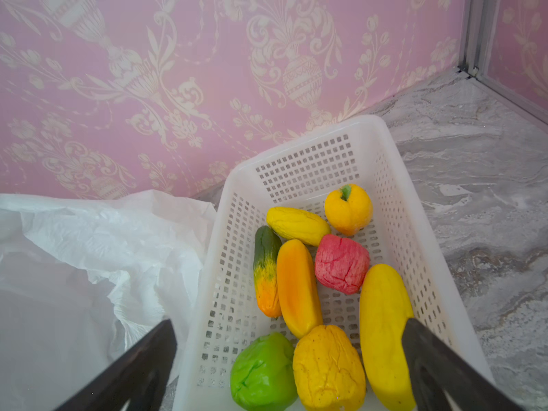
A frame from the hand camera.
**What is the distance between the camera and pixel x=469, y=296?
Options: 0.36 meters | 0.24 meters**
0.24 meters

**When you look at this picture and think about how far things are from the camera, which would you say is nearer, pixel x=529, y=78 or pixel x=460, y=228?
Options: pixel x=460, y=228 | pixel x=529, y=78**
pixel x=460, y=228

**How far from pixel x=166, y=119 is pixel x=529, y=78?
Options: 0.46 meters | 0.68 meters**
0.68 meters

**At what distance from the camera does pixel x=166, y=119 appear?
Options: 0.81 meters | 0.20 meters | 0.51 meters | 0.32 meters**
0.51 meters

